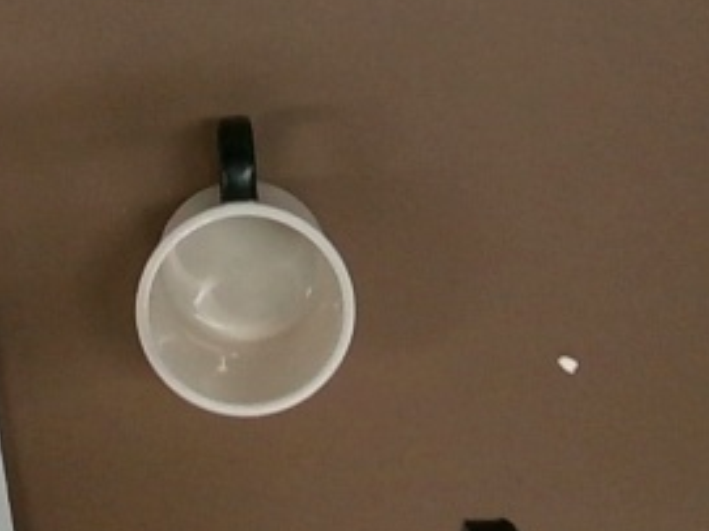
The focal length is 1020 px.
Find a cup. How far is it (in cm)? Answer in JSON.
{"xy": [247, 296], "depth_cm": 52.6}
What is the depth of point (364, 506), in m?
0.550
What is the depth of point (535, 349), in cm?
53.4
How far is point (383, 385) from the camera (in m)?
0.538
